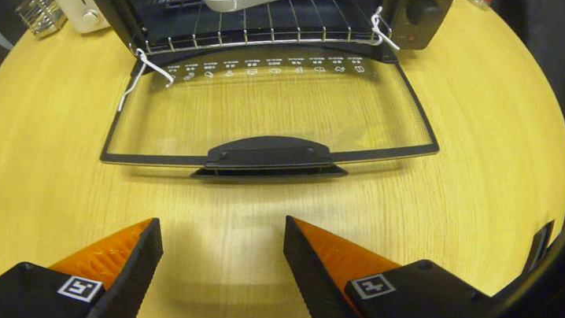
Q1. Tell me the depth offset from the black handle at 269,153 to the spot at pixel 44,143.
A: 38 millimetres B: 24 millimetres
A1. A

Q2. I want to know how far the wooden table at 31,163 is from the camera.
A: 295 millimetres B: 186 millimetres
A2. B

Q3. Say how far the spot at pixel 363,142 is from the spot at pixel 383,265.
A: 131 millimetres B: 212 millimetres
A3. A

